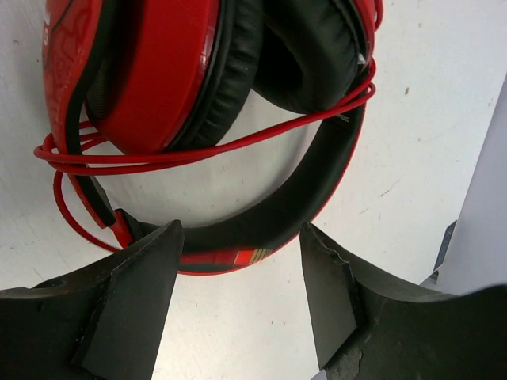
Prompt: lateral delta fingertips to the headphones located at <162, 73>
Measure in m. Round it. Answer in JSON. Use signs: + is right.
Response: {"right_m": -0.02}

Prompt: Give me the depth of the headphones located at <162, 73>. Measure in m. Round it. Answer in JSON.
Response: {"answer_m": 0.08}

